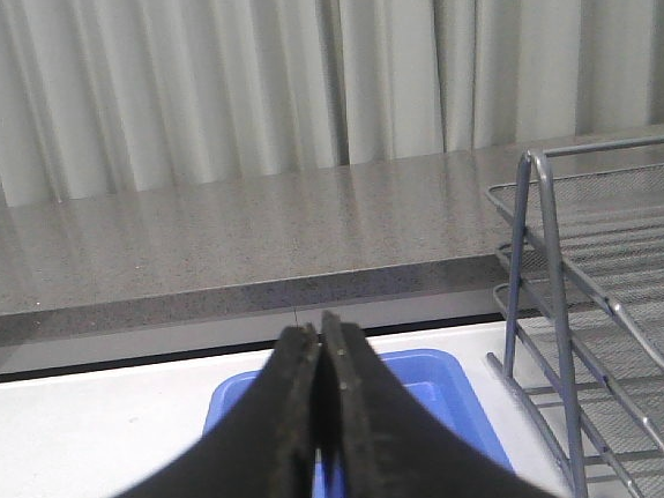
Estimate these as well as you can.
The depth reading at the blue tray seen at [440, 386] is 0.606 m.
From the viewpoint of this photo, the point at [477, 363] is 0.653 m away.
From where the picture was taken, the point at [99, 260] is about 0.862 m away.
